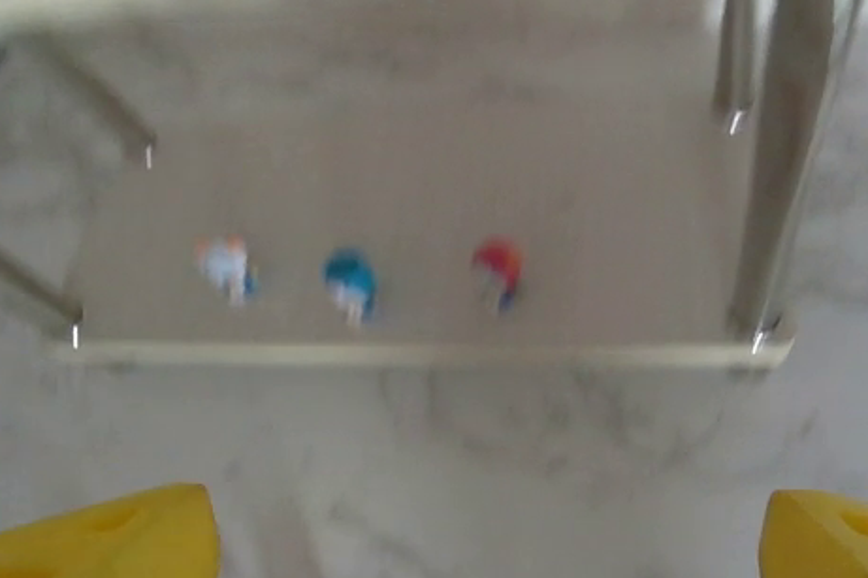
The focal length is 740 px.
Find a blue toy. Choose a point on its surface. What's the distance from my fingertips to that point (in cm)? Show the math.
Where the fingertips would meet: pixel (488, 525), depth ≈ 9.3 cm
Blue toy: pixel (347, 270), depth ≈ 44.0 cm
Forward = object depth − fingertip depth = 44.0 − 9.3 = 34.7 cm
Right of the fingertips ≈ -8.1 cm
Down from the fingertips ≈ -1.8 cm
Distance = √(forward² + right² + down²) = √(34.7² + (-8.1)² + (-1.8)²) = 35.7 cm
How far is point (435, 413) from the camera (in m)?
0.498
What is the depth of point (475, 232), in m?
0.490
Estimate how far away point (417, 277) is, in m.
0.480
